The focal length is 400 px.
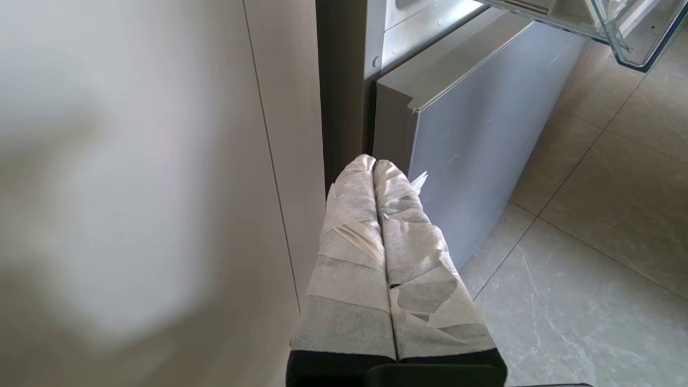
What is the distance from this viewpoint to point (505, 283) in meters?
1.160

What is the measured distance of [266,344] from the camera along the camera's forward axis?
1.983ft

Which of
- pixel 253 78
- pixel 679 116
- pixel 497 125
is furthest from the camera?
pixel 679 116

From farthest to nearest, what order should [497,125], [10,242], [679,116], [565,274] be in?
[679,116] > [565,274] > [497,125] > [10,242]

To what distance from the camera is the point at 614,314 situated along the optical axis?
1.110 m

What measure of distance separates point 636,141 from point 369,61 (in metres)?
1.672

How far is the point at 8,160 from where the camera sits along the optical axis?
206mm

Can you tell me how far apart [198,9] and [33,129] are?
114mm

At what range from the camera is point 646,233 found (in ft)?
4.257

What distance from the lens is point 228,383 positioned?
569 millimetres

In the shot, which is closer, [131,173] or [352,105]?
[131,173]

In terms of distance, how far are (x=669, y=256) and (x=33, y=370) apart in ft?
5.117

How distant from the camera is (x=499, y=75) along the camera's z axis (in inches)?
18.99

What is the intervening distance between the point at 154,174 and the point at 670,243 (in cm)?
154.6

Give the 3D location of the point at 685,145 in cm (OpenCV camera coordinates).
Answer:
(134.8, -19.1, 159.1)

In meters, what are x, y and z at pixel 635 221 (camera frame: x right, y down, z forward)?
(0.962, 0.094, 1.326)

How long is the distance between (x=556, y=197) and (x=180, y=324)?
1334 mm

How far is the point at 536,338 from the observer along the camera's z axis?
105.8cm

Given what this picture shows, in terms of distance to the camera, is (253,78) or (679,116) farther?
(679,116)

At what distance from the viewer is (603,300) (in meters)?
1.136

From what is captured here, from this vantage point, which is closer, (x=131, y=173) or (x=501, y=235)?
(x=131, y=173)

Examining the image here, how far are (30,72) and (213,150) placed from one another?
0.435 ft

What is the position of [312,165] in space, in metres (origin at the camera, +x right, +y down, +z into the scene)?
(-0.035, -0.031, 0.436)
